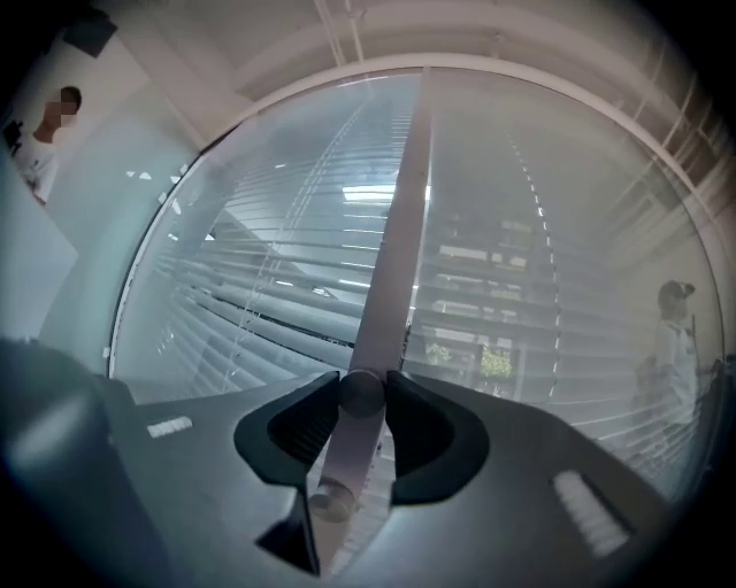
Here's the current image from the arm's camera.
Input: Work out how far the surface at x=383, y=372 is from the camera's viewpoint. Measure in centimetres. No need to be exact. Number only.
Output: 10
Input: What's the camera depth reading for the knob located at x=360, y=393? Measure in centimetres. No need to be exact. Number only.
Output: 10
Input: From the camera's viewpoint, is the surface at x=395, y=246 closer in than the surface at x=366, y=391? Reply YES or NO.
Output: NO.
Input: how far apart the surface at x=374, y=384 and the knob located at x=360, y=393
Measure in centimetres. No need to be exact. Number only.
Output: 1
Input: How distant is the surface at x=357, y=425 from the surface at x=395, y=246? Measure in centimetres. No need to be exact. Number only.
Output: 13
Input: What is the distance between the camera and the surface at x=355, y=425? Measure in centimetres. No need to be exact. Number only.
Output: 10
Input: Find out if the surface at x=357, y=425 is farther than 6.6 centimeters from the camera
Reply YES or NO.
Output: YES.
